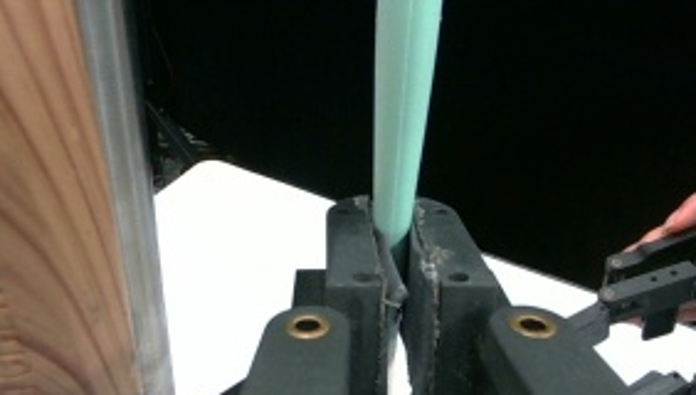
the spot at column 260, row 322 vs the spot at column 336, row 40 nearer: The spot at column 260, row 322
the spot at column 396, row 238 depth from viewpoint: 3.9 inches
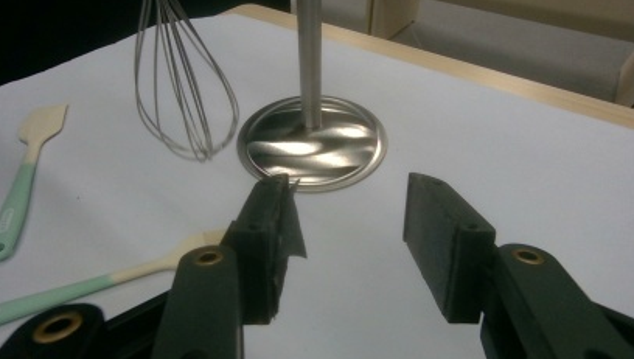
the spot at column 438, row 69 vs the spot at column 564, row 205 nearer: The spot at column 564, row 205
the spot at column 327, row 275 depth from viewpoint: 9.2 inches
